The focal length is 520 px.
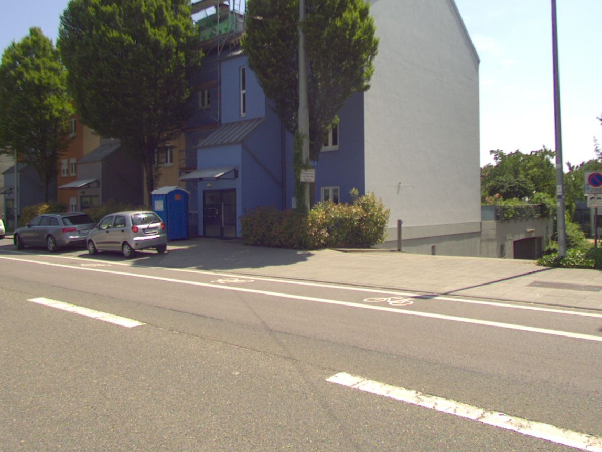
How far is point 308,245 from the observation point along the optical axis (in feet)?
56.8

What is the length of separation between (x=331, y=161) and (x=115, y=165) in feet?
46.1

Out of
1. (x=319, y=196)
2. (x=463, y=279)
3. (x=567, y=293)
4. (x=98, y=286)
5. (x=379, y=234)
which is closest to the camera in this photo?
(x=567, y=293)

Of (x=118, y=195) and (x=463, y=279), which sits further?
(x=118, y=195)

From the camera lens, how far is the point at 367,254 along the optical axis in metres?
17.2

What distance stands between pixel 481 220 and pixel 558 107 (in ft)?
56.5

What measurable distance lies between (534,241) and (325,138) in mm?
30872

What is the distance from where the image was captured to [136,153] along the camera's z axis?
25361 mm

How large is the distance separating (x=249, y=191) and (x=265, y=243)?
3578mm

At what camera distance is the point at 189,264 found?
15635mm

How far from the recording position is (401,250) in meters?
19.4

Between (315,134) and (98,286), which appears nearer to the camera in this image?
(98,286)

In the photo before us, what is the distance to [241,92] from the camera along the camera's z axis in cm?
2322

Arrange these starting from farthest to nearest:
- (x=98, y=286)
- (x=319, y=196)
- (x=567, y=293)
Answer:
(x=319, y=196), (x=98, y=286), (x=567, y=293)

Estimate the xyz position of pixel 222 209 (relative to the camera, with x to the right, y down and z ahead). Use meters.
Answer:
(-3.31, -0.67, 21.76)

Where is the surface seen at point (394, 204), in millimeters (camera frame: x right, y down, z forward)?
(3887, -884, 22052)

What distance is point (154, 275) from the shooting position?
1263 centimetres

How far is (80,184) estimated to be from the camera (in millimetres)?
29704

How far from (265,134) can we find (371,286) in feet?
41.8

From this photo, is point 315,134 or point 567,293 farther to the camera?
point 315,134

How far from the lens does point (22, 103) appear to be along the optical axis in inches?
1170

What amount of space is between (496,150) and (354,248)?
36876 mm

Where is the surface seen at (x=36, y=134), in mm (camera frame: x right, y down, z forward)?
(-15605, -5250, 30069)
